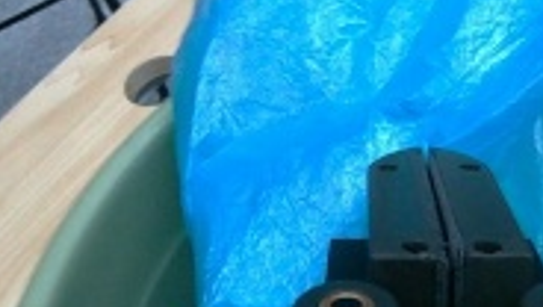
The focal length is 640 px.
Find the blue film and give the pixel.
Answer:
[447, 22]

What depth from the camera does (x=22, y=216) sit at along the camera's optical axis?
0.426 metres

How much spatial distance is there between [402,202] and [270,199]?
0.040 metres

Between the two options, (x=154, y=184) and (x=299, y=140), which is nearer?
(x=299, y=140)

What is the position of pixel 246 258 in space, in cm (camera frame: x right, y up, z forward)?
(-0.4, -2.0, 12.2)

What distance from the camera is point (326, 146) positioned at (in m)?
0.125

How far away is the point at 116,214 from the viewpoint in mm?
158

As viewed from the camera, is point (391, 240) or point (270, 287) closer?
point (391, 240)

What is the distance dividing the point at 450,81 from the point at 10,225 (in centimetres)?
36.1

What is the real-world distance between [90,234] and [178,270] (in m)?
0.032

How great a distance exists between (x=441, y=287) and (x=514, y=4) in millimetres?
81

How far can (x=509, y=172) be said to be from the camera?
0.118 meters

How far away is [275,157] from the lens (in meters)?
0.128

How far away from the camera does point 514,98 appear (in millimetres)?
124

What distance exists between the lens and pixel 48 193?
0.433m

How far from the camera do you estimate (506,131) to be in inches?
4.76

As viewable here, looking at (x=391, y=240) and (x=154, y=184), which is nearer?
(x=391, y=240)

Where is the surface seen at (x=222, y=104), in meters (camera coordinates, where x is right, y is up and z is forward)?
(-0.010, 0.010, 0.138)
